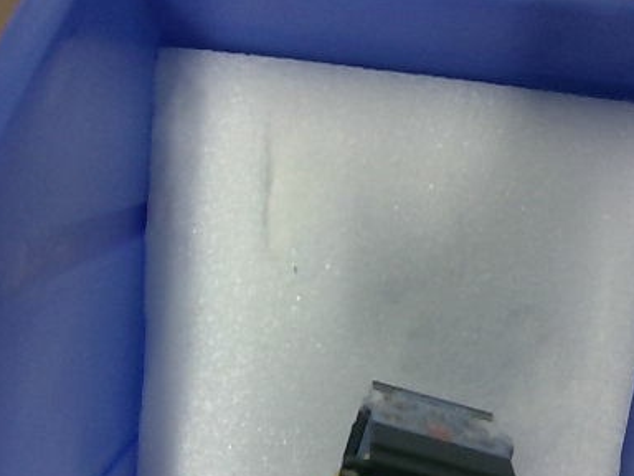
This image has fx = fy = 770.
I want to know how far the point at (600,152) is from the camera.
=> Somewhere near 24.6 centimetres.
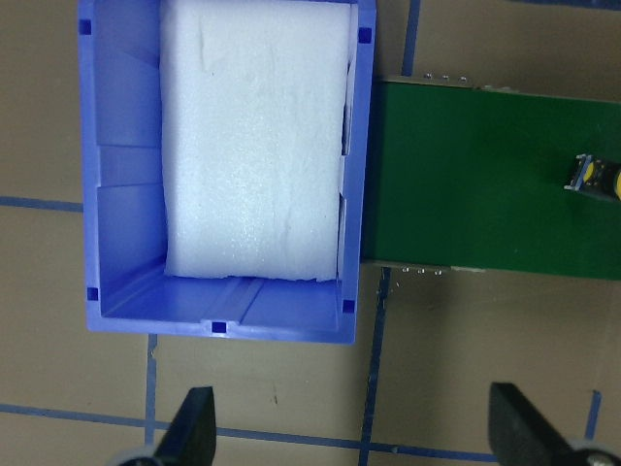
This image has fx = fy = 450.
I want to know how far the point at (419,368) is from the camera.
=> Somewhere near 48.2 centimetres.
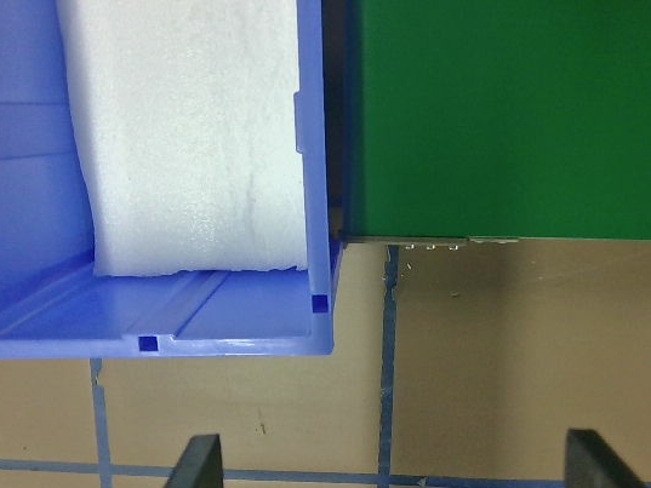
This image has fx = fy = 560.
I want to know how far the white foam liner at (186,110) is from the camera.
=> Somewhere near 38.7 centimetres.
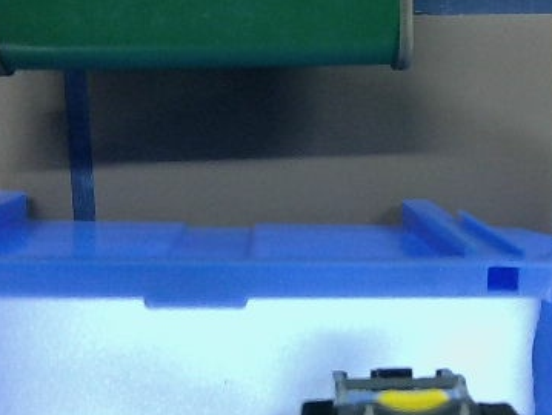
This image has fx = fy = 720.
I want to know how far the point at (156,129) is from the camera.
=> Somewhere near 34.5 centimetres.
